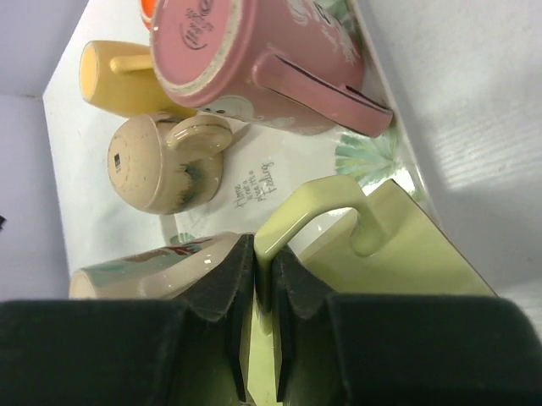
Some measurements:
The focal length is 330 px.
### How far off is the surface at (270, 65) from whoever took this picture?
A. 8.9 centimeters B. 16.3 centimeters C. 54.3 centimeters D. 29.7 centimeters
B

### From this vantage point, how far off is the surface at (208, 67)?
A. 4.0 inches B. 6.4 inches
B

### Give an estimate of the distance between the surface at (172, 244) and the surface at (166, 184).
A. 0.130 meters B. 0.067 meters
A

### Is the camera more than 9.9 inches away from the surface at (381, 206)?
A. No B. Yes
A

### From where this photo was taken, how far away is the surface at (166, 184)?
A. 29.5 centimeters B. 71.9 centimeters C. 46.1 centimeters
A

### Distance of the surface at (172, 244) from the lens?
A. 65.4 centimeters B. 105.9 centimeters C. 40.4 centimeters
C

